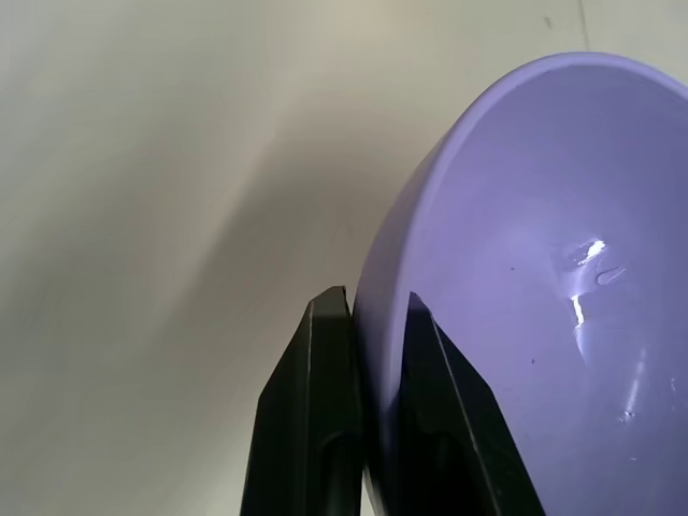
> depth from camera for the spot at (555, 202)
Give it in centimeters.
13.3 centimetres
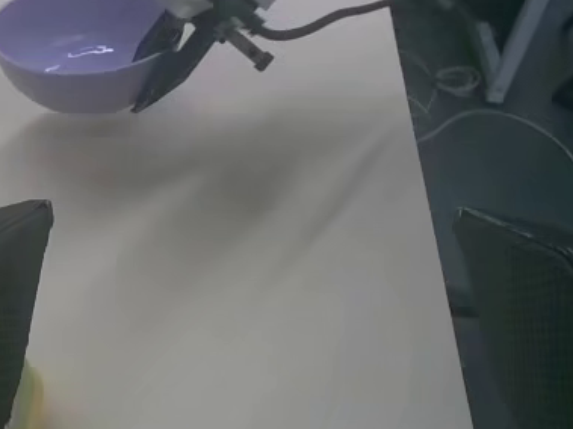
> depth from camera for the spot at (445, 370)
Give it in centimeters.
33.0 centimetres
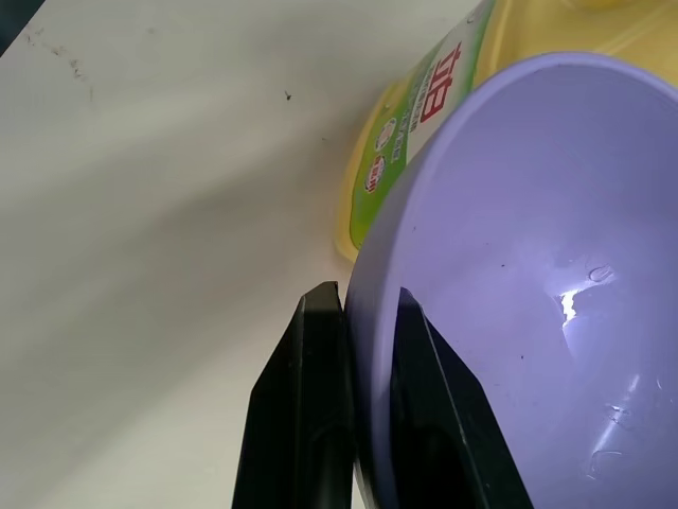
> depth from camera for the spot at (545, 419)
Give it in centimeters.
13.7 centimetres
